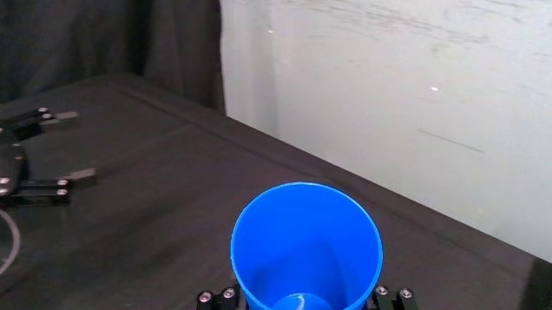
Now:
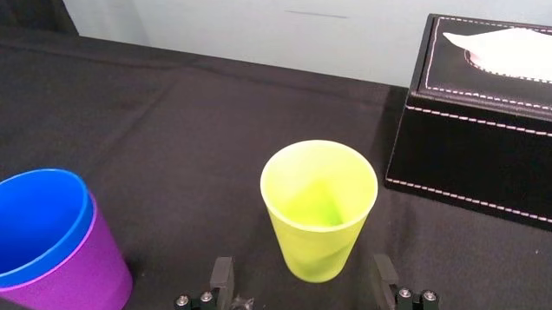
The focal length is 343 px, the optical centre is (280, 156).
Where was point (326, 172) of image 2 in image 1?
out of view
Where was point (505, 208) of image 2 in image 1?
out of view
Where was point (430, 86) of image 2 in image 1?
out of view
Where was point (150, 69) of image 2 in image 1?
[292, 170]
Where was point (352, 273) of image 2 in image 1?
out of view
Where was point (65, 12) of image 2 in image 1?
[221, 88]
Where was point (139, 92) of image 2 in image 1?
hidden
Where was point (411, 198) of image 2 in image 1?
out of view
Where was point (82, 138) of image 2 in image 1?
[228, 226]
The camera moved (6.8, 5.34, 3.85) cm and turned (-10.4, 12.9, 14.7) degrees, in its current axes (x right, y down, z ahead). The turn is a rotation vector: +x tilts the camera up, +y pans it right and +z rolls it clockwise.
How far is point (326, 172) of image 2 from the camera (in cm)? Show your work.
In image 1: out of view, so can't triangulate
Depth ~ 21.8 cm
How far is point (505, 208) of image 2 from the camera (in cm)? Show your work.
In image 1: out of view, so can't triangulate
Depth ~ 25.0 cm
